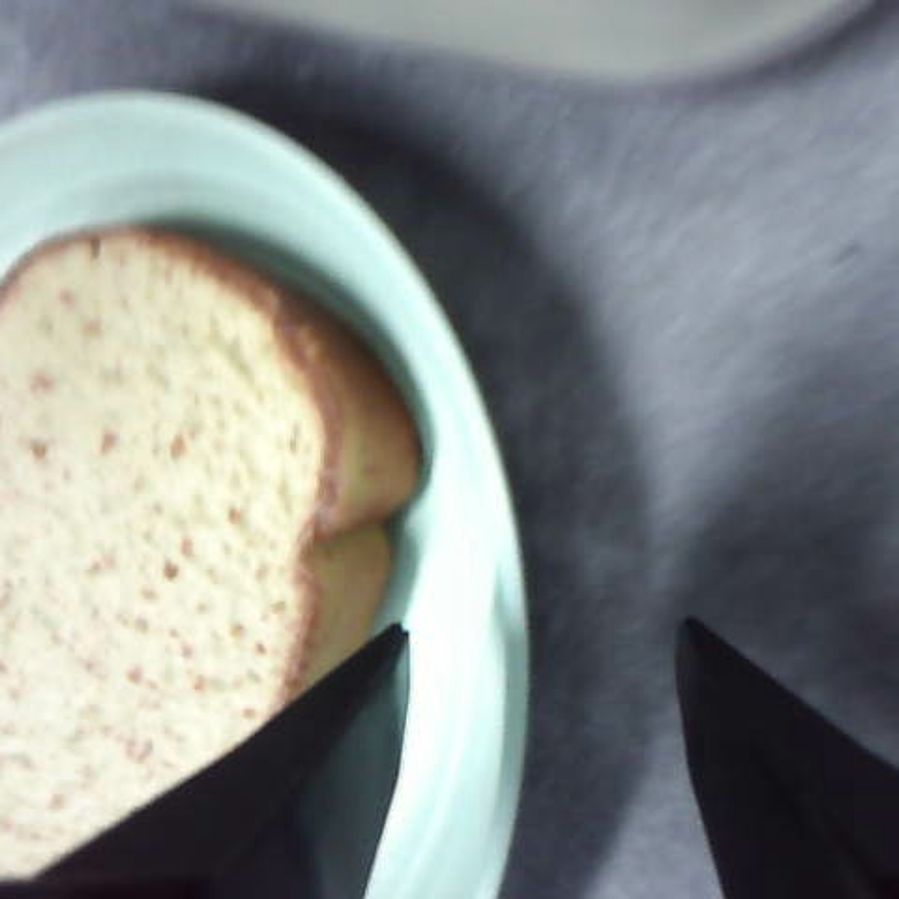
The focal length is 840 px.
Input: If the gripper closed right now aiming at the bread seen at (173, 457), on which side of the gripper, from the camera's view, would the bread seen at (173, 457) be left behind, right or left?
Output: left
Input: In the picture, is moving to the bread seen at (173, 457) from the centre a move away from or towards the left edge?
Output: towards
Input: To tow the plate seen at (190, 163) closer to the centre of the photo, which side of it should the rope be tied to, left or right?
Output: right
